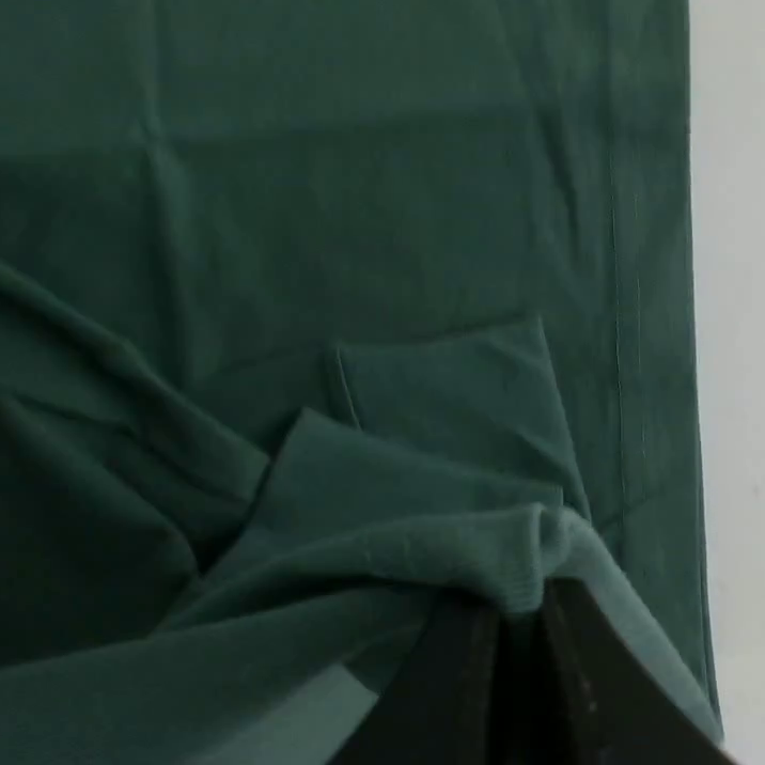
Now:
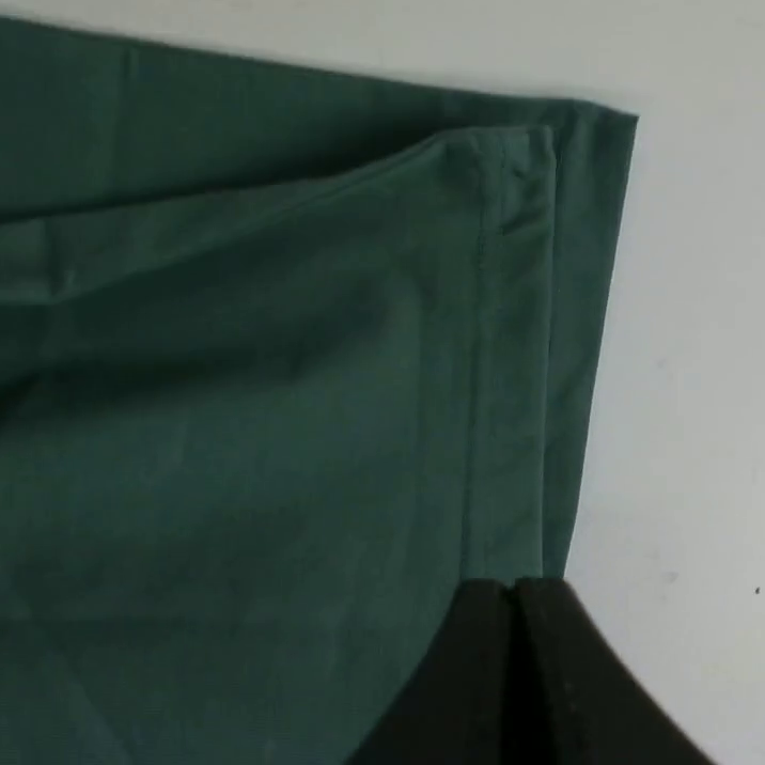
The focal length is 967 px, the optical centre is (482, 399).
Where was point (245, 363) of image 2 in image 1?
out of view
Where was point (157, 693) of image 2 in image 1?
[353, 202]
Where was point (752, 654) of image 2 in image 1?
out of view
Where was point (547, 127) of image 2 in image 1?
out of view
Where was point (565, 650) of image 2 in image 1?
on the gripper
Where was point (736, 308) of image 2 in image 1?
out of view
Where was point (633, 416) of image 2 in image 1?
out of view
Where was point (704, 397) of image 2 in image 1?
out of view
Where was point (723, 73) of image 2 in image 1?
out of view
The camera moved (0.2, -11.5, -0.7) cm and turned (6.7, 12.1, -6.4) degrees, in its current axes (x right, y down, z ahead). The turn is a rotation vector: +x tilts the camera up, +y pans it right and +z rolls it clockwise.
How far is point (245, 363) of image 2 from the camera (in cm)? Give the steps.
Match in image 1: out of view, so can't triangulate
Depth ≈ 28.0 cm
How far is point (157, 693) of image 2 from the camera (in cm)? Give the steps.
Match in image 1: (353, 202)
Lens distortion: small
With the camera's turn undone = (353, 202) rotated by (-6.7, -12.1, 6.4) degrees = (158, 286)
Disparity in y = 286 − 693 = -407 px
Pixels from centre = 286 − 399 = -113 px
Depth = (focal length × move down − pixels from centre × move ahead) / disparity = (967 × (-11.5) − (-113) × (-0.7)) / (-407) = (-11120.5 − 79.1) / (-407) = -11199.6 / (-407) = 27.5 cm
